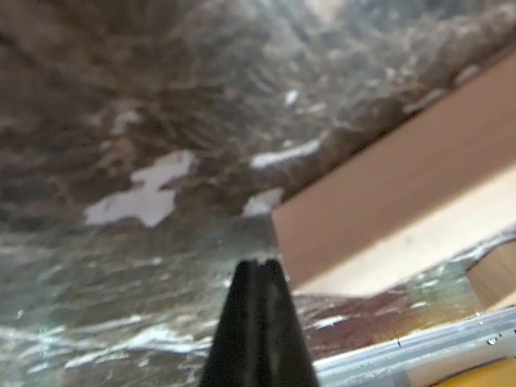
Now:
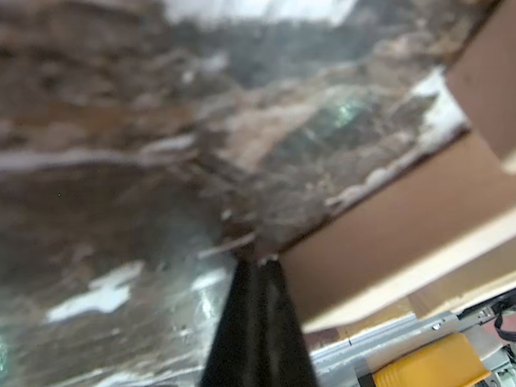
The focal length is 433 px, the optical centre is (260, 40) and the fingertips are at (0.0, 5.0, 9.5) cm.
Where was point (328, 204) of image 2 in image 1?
[406, 111]
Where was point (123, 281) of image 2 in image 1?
[169, 181]
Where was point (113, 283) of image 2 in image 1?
[158, 180]
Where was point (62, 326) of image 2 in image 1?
[100, 235]
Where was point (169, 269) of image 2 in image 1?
[220, 174]
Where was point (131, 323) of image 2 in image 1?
[174, 251]
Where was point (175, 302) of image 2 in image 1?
[223, 231]
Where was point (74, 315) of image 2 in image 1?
[113, 221]
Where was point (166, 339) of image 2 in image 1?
[209, 288]
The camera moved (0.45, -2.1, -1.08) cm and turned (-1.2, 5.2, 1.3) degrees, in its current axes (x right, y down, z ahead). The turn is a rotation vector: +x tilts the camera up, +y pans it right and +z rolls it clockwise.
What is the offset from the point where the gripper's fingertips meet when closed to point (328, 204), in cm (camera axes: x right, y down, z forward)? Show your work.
In image 1: (406, 111)
Lens distortion: small
With the camera's turn undone = (406, 111) rotated by (1.2, -5.2, -1.3) degrees = (364, 97)
Shift in y = 97 - 204 = -107 px
Pixels from centre = 97 - 40 = 57 px
Depth = (focal length · move down - pixels from centre · move ahead) / shift = (433 · (-2.1) - 57 · (-1.08)) / (-107) = (-909.3 - (-61.56)) / (-107) = -847.74 / (-107) = 7.9 cm
Right of the camera ≈ 1.2 cm
Down from the camera ≈ 2.8 cm
Offset = (right, down, depth) - fingertips = (1.2, 2.8, 7.9) - (0.0, 5.0, 9.5) = (1.2, -2.2, -1.6) cm
Is that point where the fingertips would close? no
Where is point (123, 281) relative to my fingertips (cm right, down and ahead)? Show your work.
In image 1: (169, 181)
Lens distortion: small
With the camera's turn undone = (169, 181) rotated by (1.2, -5.2, -1.3) degrees = (131, 177)
Shift in y = 177 - 281 = -104 px
Pixels from centre = 177 - 40 = 137 px
Depth = (focal length · move down - pixels from centre · move ahead) / shift = (433 · (-2.1) - 137 · (-1.08)) / (-104) = (-909.3 - (-147.96)) / (-104) = -761.34 / (-104) = 7.3 cm
Right of the camera ≈ -2.3 cm
Down from the camera ≈ 3.8 cm
Offset = (right, down, depth) - fingertips = (-2.3, 3.8, 7.3) - (0.0, 5.0, 9.5) = (-2.3, -1.2, -2.2) cm
Is that point where the fingertips would close? no
